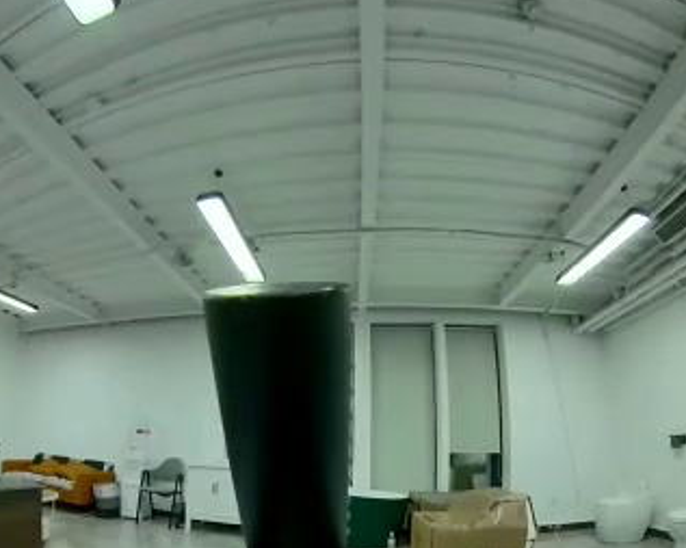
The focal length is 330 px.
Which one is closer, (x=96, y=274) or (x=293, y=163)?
(x=293, y=163)

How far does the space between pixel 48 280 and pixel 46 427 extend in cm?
223.5

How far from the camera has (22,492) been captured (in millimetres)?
808

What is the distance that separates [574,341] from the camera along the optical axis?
3.923m

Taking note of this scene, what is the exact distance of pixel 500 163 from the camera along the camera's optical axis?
2.410m

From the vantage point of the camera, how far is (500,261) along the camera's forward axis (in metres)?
3.533

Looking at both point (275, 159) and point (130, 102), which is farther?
point (275, 159)

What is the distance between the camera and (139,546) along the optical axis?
1.796m

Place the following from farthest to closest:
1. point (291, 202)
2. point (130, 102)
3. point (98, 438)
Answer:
point (98, 438)
point (291, 202)
point (130, 102)

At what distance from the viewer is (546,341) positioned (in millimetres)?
3933

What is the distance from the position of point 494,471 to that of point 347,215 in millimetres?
3302

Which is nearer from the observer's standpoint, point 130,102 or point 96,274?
point 130,102

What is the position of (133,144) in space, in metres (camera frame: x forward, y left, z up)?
(2.050, 1.366, 0.979)

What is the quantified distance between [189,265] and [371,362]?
237.6cm

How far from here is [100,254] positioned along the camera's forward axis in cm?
303.3

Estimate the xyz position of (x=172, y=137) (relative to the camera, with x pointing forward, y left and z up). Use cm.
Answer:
(207.5, 108.0, 96.9)

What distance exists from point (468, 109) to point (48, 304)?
544.9 centimetres

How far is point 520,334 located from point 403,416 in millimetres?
1847

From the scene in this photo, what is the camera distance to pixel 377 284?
4.012m

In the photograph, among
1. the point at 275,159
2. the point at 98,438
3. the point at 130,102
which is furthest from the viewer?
the point at 98,438

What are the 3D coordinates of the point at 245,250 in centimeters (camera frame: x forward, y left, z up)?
(265.4, 77.5, 21.5)

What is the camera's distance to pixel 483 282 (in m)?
3.956

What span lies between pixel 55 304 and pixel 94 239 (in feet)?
6.407
